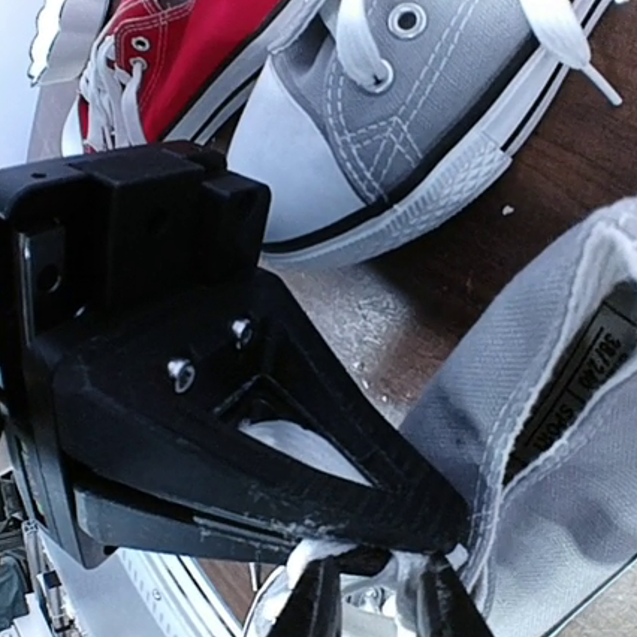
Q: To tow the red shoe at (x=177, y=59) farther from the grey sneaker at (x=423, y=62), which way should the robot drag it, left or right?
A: left
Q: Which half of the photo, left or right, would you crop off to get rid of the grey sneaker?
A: right
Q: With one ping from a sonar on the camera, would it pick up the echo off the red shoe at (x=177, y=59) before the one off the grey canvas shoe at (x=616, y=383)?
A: no
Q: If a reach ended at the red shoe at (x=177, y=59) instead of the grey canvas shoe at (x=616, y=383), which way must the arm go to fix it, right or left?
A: right
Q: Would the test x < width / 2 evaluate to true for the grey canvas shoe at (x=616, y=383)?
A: no
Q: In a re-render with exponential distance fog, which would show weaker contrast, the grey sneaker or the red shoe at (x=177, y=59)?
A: the red shoe
